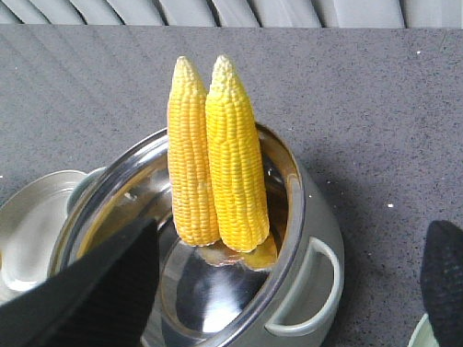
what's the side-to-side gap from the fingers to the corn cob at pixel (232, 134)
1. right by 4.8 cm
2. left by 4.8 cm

2. left by 4.8 cm

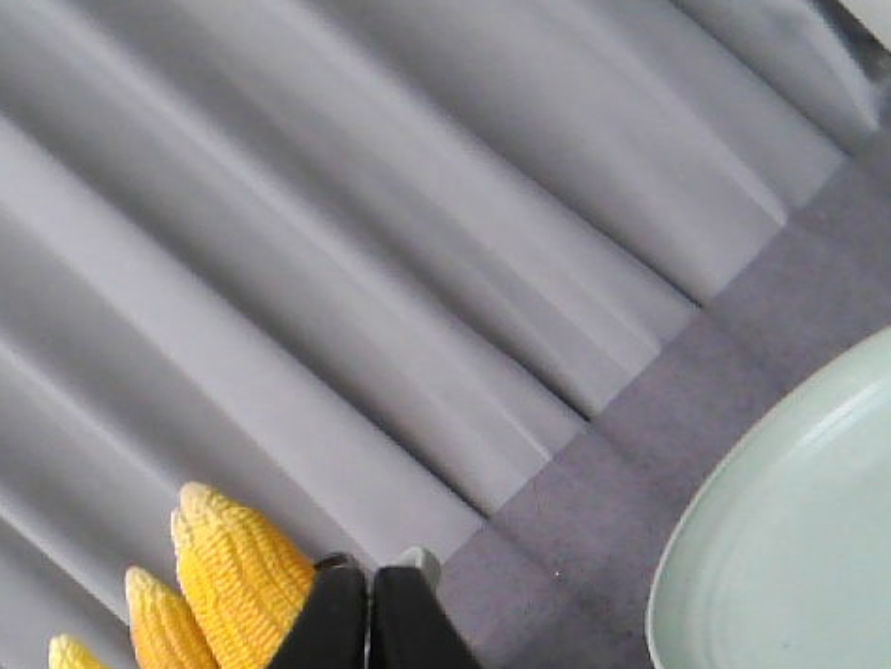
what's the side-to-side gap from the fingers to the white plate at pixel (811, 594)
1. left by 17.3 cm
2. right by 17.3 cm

2. right by 17.3 cm

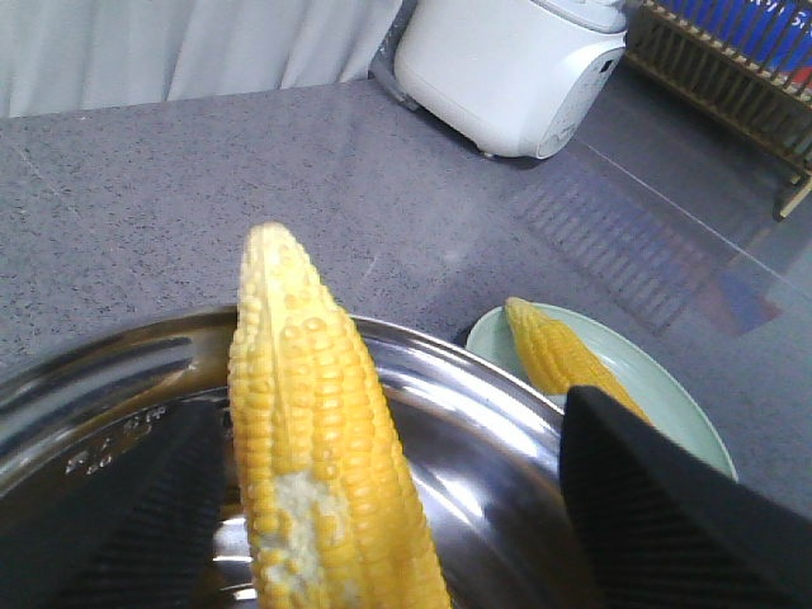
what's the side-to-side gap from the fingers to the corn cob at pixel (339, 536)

Left by 1.1 cm.

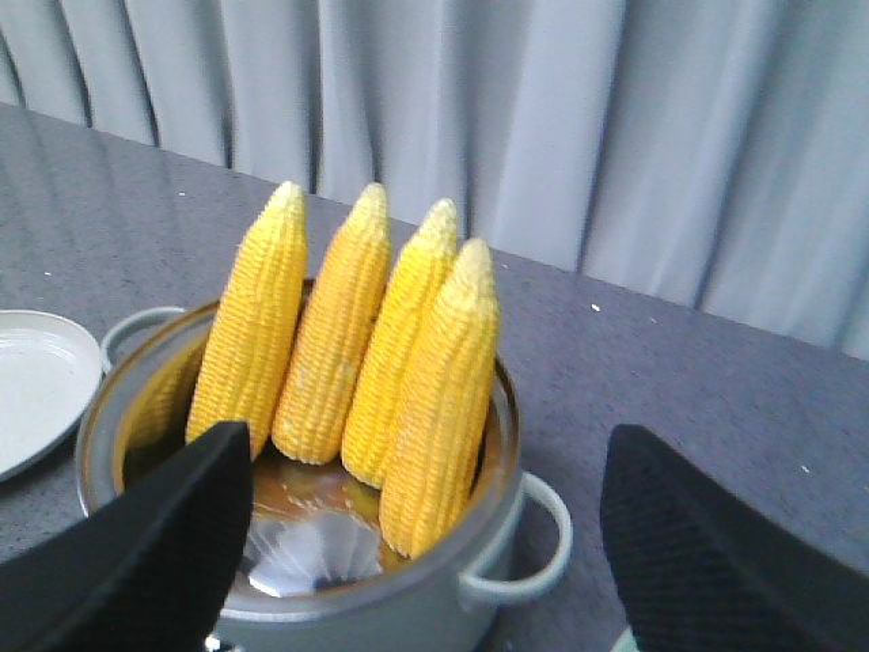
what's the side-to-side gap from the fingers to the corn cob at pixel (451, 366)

Right by 1.2 cm.

